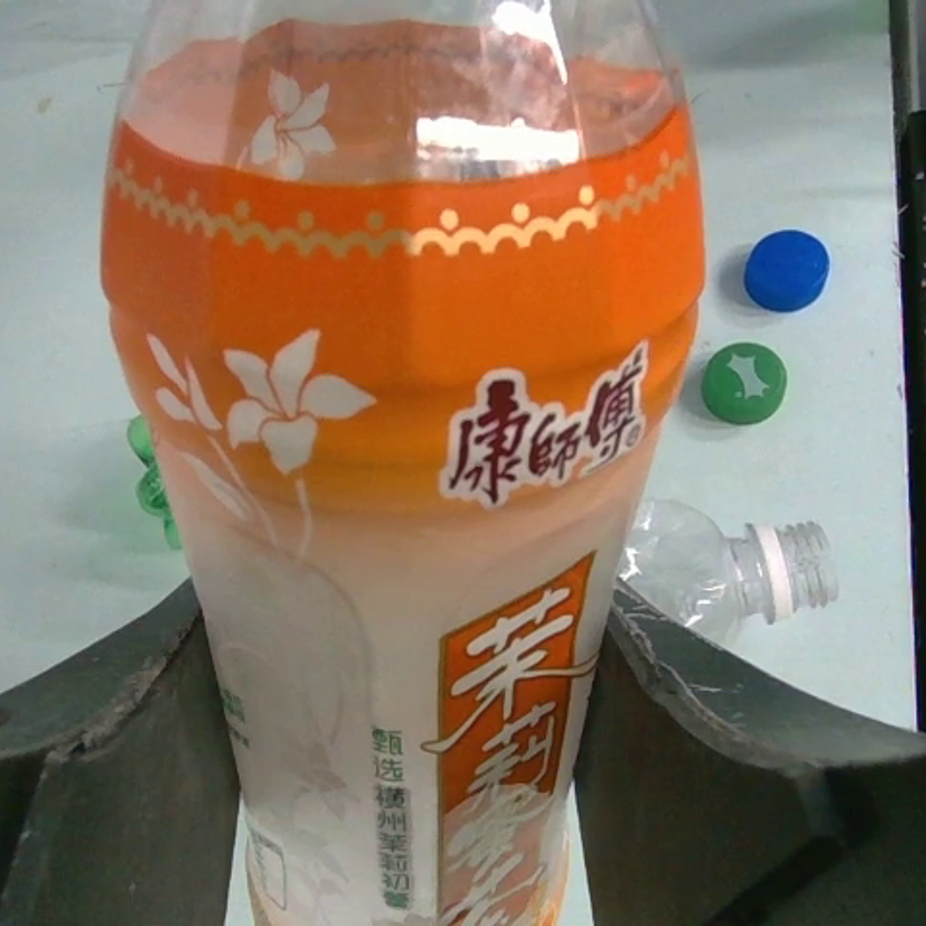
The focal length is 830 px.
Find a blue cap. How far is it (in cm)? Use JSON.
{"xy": [788, 265], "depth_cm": 31.8}
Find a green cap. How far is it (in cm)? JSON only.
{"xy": [743, 381], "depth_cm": 30.7}
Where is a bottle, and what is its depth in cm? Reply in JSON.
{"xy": [402, 271], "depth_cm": 6.3}
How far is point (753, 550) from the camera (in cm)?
25.8
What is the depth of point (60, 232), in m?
0.433
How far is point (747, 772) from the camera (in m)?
0.063
